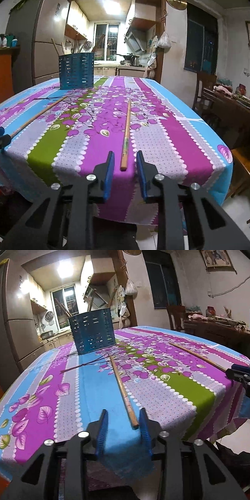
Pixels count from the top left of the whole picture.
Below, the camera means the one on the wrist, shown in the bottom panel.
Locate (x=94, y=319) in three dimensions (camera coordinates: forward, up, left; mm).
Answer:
(357, 185, 100)

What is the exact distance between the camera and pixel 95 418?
13.7cm

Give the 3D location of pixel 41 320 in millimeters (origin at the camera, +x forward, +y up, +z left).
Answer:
(2549, 1636, 2424)

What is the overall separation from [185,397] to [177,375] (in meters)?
0.058

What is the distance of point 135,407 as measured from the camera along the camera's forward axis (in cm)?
14.4

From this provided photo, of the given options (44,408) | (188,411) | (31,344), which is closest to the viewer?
(188,411)

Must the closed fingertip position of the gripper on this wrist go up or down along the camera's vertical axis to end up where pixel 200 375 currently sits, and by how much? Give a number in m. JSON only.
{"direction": "up", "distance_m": 0.042}

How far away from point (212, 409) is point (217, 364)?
11.0cm

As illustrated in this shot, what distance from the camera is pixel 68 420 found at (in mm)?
136

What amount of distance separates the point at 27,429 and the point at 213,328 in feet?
4.087

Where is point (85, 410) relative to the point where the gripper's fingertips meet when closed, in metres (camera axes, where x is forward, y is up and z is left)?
(0.022, -0.007, 0.052)

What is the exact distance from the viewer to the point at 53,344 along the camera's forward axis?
1.970 meters

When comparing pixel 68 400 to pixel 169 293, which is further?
pixel 169 293

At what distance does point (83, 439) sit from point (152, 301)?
1.990 metres

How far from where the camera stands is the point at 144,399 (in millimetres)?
154

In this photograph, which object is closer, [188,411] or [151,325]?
[188,411]

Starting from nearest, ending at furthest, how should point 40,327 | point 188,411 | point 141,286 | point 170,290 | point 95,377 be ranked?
point 188,411 < point 95,377 < point 141,286 < point 170,290 < point 40,327

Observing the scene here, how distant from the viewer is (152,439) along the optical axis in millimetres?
69

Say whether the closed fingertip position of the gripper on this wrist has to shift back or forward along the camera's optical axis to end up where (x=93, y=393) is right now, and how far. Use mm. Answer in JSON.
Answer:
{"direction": "forward", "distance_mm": 56}

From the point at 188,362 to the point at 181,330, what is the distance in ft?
6.762

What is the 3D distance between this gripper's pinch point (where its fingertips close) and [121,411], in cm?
1.4

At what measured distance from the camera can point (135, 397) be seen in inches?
6.39

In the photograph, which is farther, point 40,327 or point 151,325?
point 40,327

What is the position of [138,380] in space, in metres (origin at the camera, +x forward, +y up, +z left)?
(0.198, -0.009, -0.023)

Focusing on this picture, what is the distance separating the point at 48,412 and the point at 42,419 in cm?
1.6

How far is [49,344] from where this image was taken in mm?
1727

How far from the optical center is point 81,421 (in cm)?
13.4
